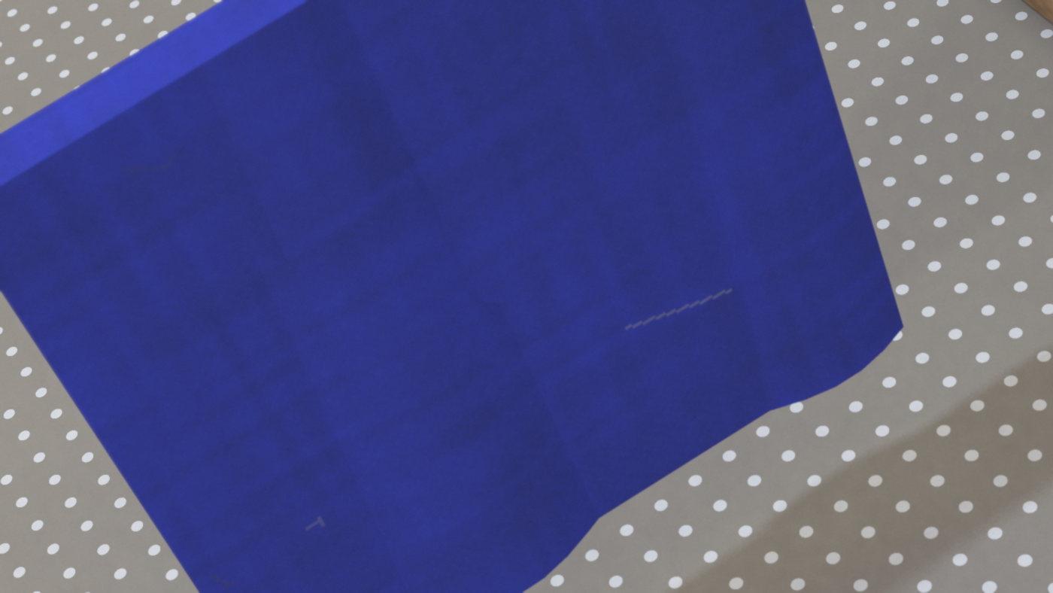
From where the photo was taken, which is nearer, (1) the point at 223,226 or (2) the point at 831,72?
(1) the point at 223,226

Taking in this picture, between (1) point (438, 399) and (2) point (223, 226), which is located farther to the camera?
(1) point (438, 399)

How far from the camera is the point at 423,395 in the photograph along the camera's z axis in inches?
16.67

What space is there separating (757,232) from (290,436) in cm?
9.0

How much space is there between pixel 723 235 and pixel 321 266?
7.8cm

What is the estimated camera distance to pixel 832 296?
45.7 centimetres

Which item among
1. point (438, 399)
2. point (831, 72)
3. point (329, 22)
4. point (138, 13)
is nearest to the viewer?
point (329, 22)

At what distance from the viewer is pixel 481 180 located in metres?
0.407

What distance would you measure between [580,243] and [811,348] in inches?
2.36

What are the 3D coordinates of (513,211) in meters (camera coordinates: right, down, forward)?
(-0.002, -0.014, 0.414)

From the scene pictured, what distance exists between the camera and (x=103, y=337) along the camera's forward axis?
389 mm

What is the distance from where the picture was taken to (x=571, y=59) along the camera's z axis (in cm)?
40.3

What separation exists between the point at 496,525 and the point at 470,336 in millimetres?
42

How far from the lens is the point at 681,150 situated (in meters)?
0.424

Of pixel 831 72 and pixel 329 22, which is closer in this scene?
pixel 329 22

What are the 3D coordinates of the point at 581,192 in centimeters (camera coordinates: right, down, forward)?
(0.9, -1.7, 41.9)

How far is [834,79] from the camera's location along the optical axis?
0.570 metres

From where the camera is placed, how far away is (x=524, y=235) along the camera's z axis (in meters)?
0.418

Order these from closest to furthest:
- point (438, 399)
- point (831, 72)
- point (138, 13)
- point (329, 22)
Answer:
point (329, 22)
point (438, 399)
point (831, 72)
point (138, 13)

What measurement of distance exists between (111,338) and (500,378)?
0.240 feet

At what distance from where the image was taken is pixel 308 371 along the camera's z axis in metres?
0.412

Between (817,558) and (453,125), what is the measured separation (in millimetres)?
136

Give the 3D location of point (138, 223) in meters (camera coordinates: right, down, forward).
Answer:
(-0.058, -0.011, 0.380)
